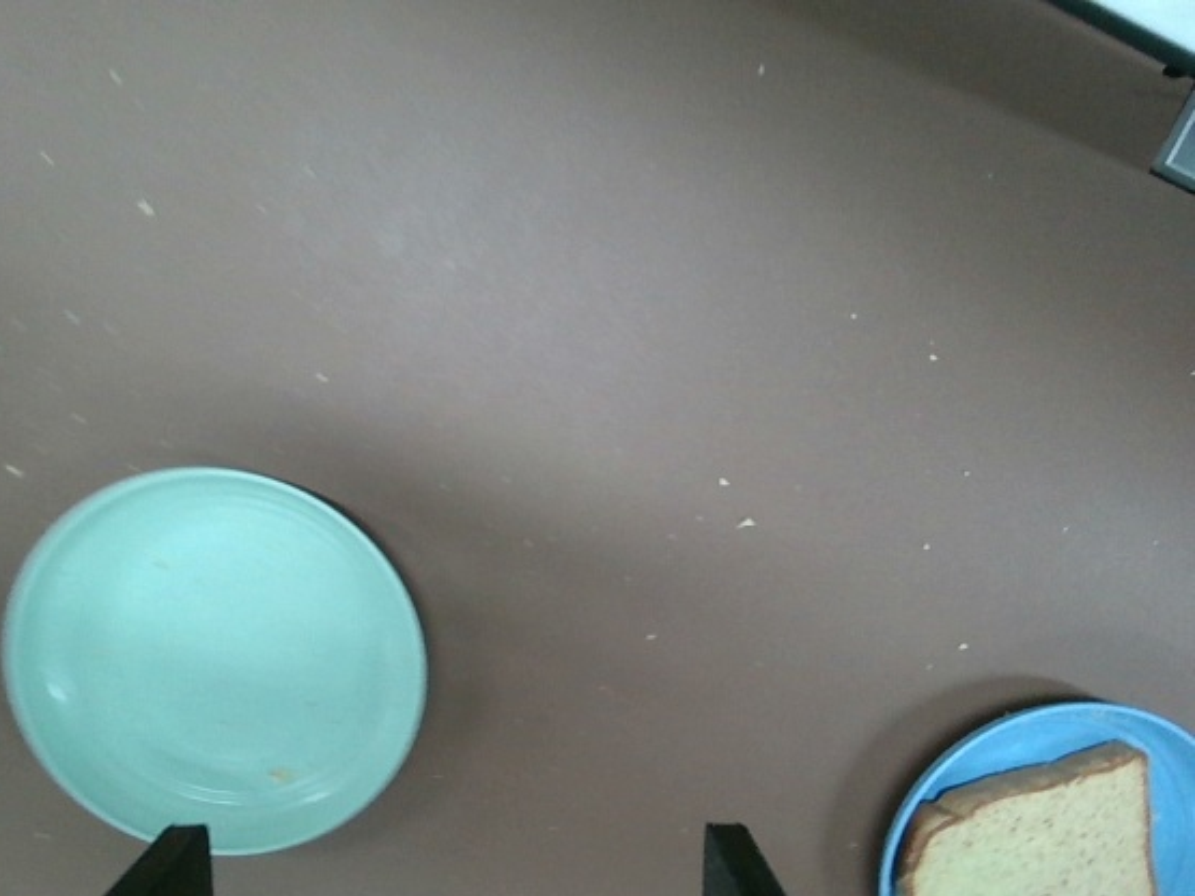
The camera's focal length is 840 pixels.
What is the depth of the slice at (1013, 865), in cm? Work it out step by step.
Actual span ~ 13.8 cm
Opposite edges: (898, 893), (1147, 834)
Apparent span = sqrt((1147 - 898)**2 + (893 - 834)**2) = 256 px
Depth = focal length * actual span / apparent span = 840 * 13.8 / 256 = 45.3 cm
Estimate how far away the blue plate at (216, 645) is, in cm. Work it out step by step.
Actual span ~ 20.0 cm
Opposite edges: (8, 619), (422, 699)
Apparent span = sqrt((422 - 8)**2 + (699 - 619)**2) = 422 px
Depth = focal length * actual span / apparent span = 840 * 20.0 / 422 = 39.8 cm
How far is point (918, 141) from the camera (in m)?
0.389
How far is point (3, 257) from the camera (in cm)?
38.2
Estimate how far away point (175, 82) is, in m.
0.370
